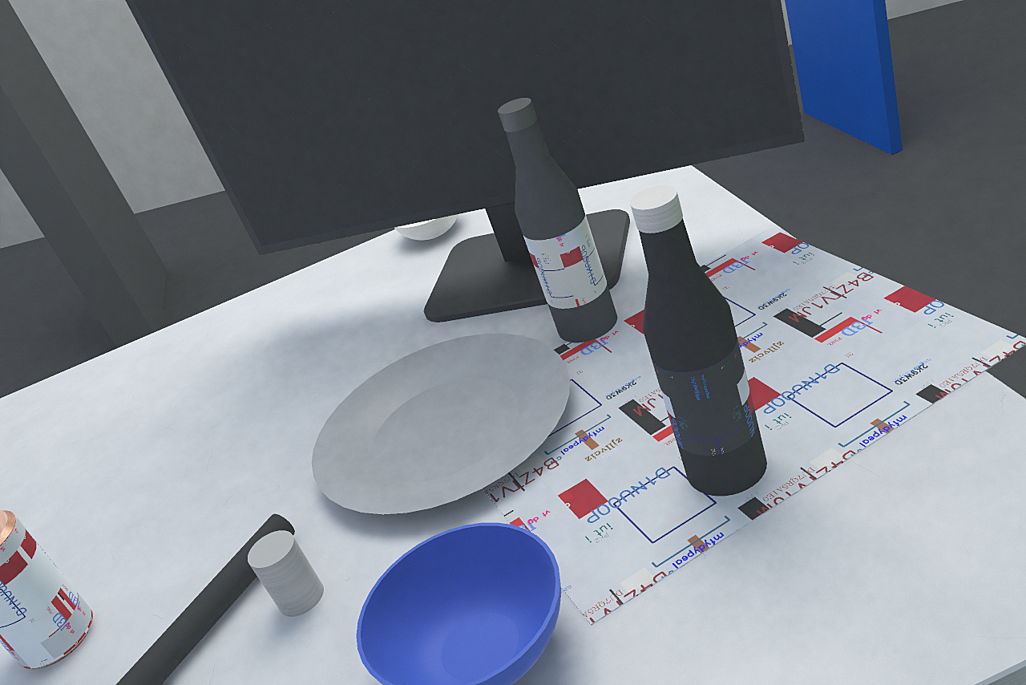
Let me know the depth of the monitor at [429, 99]. (Unit: m)
Answer:
0.989 m
Where along the depth axis is the bottle at [556, 232], counting from the camera? (Unit: m)
Answer:
0.869 m
Tell me: the point at [393, 257] or the cylinder at [285, 573], which is nearer the camera?
Answer:
the cylinder at [285, 573]
How far is the point at [643, 54] from me, looking through this camera? (Unit: m)
Answer:
0.922 m
From the camera, how far is the plate at [441, 423]? (Unit: m)
Answer:
0.890 m
Judging from the image, how far is the plate at [441, 423] from the monitor at [429, 99]? (Unit: m)
Answer:
0.335 m
Estimate how far from the lens the point at [616, 279] is. (Unit: m)
Answer:
0.999 m
